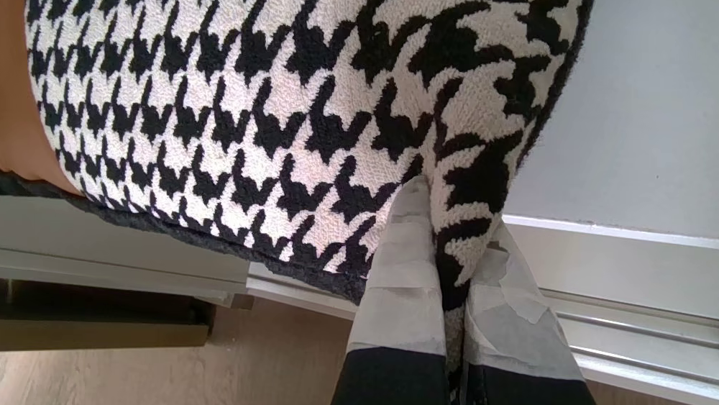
Looking at this photo, is the point at (x=246, y=363) or the point at (x=673, y=339) farther from where the picture was taken?
Answer: The point at (x=246, y=363)
For the point at (x=291, y=393) and the point at (x=65, y=403), whose distance to the camera is larger?
Answer: The point at (x=65, y=403)
Of the point at (x=687, y=321) and the point at (x=14, y=368), which is a longer way from the camera?
Answer: The point at (x=14, y=368)
